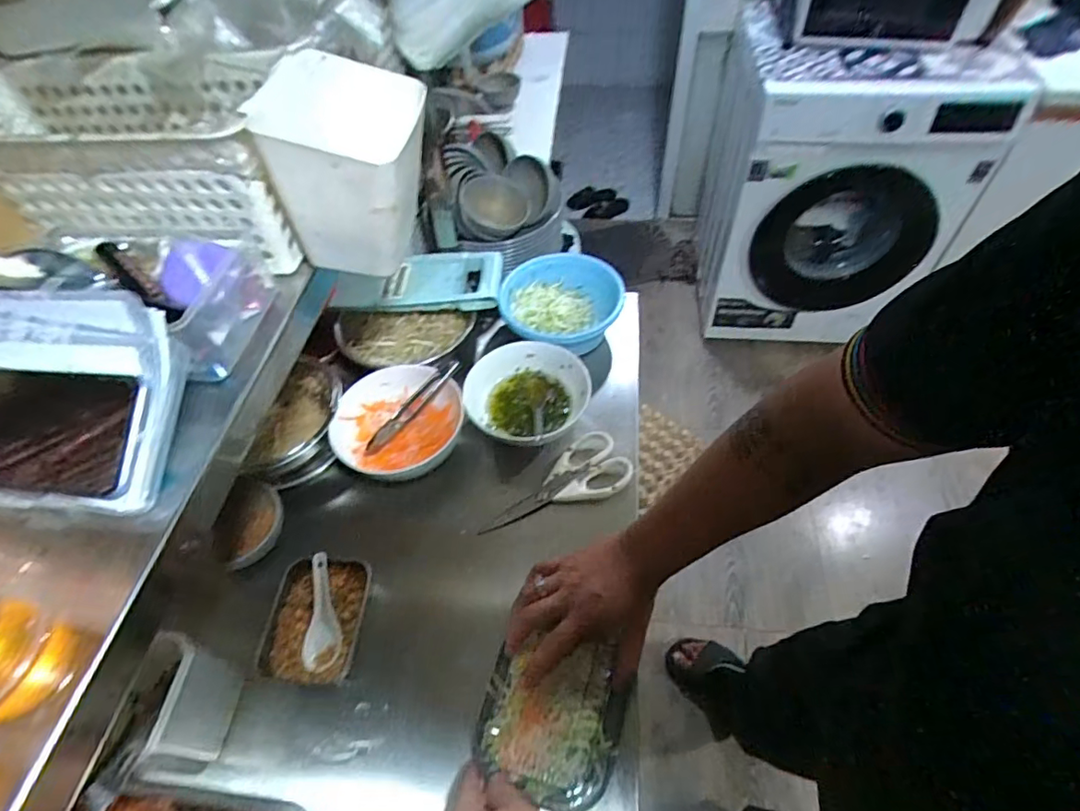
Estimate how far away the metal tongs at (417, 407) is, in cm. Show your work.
Opposite edges: (366, 453), (458, 361)
Physical span parallel to the image plane ≈ 17.8 cm
Span in pixels = sqrt((458 - 366)^2 + (453 - 361)^2) = 130 px
Focal length ≈ 550 px
Depth = focal length * physical span / span in pixels = 550 * 17.8 / 130 = 75.3 cm
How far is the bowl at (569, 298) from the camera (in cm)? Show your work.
Opposite edges: (497, 304), (624, 304)
Physical span parallel to the image plane ≈ 20.4 cm
Span in pixels = 624 - 497 = 127 px
Depth = focal length * physical span / span in pixels = 550 * 20.4 / 127 = 88.3 cm
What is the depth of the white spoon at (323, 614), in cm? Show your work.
Opposite edges: (324, 552), (309, 672)
Physical span parallel to the image plane ≈ 13.9 cm
Span in pixels = sqrt((324 - 309)^2 + (672 - 552)^2) = 121 px
Depth = focal length * physical span / span in pixels = 550 * 13.9 / 121 = 63.2 cm
